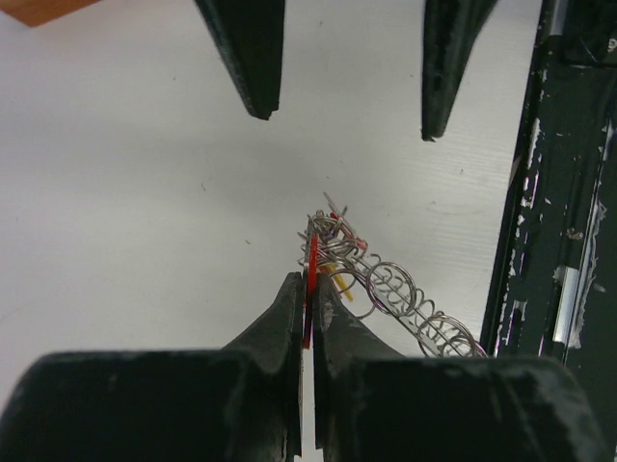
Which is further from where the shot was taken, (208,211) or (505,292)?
(208,211)

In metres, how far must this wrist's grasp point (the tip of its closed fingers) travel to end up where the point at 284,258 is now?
0.247

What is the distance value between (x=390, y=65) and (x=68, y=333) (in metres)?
0.474

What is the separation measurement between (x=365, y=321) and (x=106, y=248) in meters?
0.307

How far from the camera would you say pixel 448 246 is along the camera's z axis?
1.197 feet

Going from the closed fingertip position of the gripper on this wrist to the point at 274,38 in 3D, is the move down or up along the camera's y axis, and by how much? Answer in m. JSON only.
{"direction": "up", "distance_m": 0.081}

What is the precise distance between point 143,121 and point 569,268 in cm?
46.3

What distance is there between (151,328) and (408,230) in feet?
0.994

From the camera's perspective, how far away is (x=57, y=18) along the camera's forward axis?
441mm

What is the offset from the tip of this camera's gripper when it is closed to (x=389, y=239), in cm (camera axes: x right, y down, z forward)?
(7.8, -1.0, 22.6)

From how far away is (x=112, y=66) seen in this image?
1.408ft

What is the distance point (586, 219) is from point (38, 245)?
0.595 meters

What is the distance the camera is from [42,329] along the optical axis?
17.78 inches

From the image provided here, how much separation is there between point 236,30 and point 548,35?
36.3 centimetres

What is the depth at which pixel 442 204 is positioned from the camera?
36.6 centimetres

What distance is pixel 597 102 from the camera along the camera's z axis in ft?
1.102

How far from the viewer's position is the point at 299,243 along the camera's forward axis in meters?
0.392

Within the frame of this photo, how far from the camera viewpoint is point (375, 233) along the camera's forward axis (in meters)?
0.377

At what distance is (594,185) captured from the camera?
33.7cm

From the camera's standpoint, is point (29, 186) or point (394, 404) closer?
point (394, 404)

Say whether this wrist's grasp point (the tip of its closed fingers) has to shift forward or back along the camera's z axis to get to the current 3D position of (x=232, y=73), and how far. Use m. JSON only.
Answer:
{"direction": "back", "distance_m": 0.038}

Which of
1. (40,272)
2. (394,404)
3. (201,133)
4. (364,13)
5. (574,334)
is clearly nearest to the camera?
(394,404)

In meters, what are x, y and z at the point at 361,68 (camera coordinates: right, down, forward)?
(0.047, -0.163, 0.378)

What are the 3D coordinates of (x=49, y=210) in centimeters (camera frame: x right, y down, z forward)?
(-31.8, -2.4, 44.7)

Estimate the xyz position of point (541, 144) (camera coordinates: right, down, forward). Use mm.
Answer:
(211, -80, 347)

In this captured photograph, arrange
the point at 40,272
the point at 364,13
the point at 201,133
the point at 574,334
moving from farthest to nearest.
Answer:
the point at 40,272 → the point at 201,133 → the point at 364,13 → the point at 574,334

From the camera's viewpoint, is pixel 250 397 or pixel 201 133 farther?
pixel 201 133
